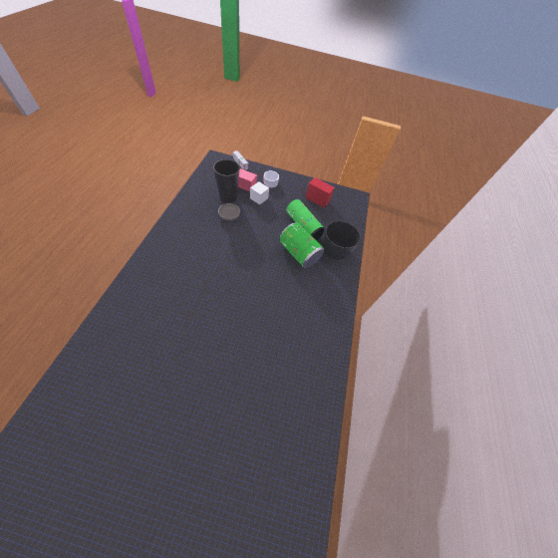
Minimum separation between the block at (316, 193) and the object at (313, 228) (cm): 6.5 cm
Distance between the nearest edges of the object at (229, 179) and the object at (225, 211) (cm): 2.0 cm
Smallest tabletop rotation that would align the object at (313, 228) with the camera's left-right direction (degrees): 58°
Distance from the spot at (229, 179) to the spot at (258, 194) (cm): 10.4 cm
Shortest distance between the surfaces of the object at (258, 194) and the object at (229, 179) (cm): 3.7 cm
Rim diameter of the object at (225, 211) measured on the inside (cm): 6.1 cm
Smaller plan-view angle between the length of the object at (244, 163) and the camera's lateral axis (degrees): 56°
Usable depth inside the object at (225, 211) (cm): 1.6 cm
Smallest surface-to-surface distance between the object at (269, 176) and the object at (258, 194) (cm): 4.1 cm
